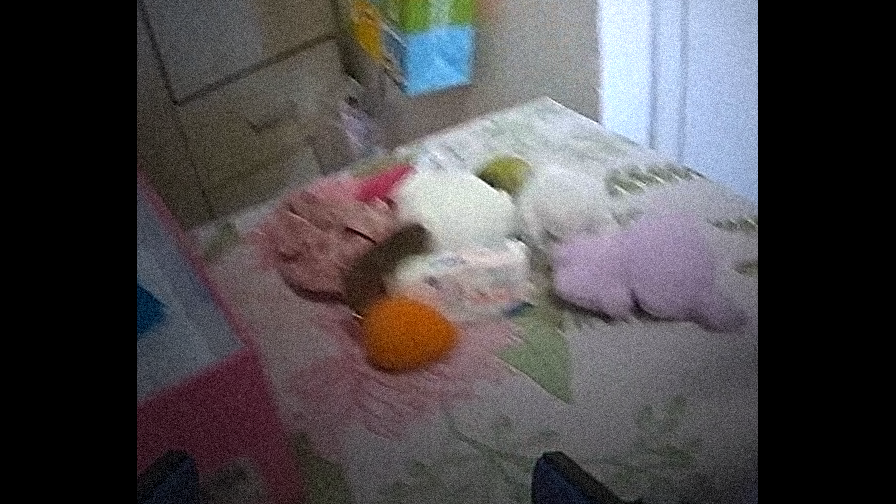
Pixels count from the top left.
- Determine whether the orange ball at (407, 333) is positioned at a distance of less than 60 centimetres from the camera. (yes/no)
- yes
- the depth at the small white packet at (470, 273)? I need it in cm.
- around 42.0 centimetres
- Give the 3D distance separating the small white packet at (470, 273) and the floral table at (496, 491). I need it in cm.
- around 13.2 centimetres
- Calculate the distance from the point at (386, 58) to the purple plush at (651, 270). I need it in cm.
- around 68.6 centimetres
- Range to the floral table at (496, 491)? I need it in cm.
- around 33.7 centimetres
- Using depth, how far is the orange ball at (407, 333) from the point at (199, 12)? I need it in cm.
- around 93.5 centimetres
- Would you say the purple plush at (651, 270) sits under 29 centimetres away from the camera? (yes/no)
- no
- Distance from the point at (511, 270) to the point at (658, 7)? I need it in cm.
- around 55.8 centimetres
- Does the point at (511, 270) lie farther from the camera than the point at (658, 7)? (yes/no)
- no
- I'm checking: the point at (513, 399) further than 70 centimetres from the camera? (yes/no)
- no
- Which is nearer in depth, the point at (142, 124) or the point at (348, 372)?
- the point at (348, 372)
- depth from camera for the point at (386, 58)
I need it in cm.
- around 100.5 centimetres
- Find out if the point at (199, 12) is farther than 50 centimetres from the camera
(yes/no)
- yes
